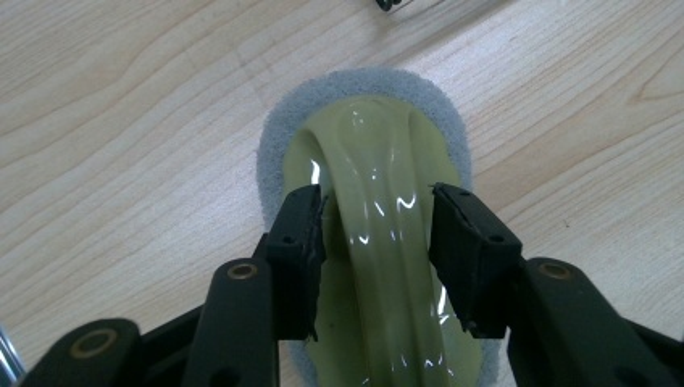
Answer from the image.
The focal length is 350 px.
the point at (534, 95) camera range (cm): 15.0
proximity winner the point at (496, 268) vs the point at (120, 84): point at (496, 268)
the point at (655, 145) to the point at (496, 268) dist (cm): 13.3
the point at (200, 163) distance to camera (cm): 15.1
